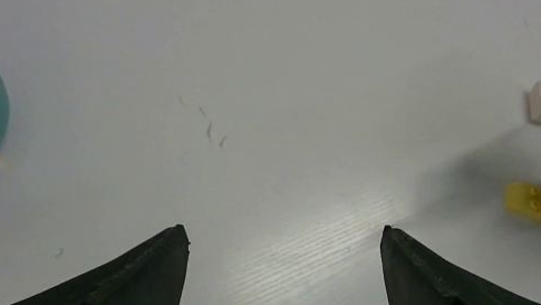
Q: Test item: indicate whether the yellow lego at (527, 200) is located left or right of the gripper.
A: right
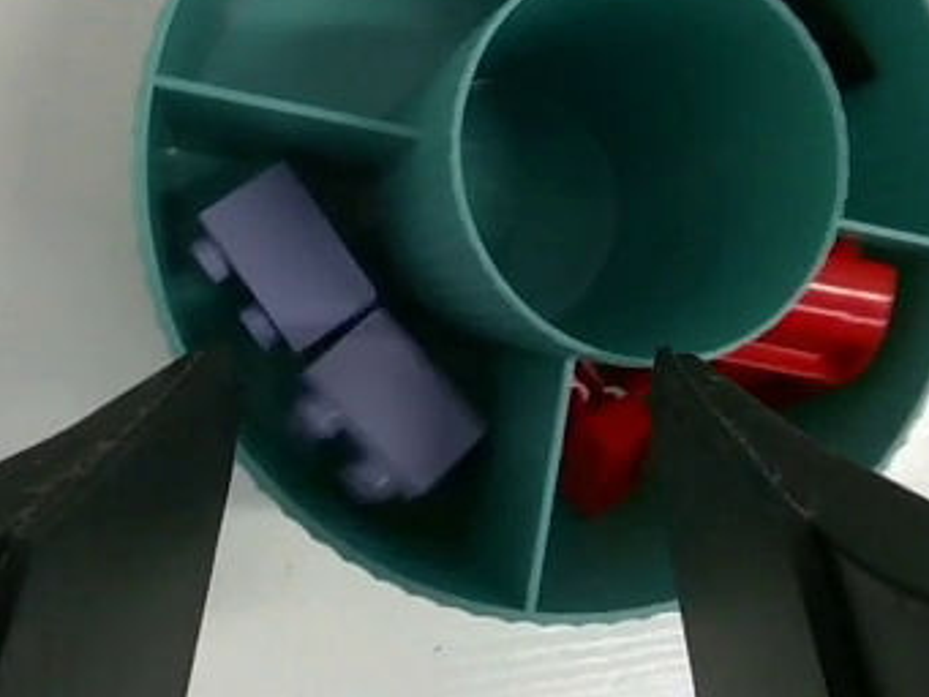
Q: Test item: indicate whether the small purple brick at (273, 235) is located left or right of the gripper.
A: left
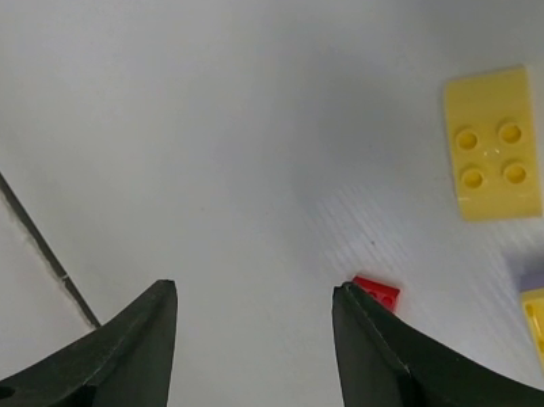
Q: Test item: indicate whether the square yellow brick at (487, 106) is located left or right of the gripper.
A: right
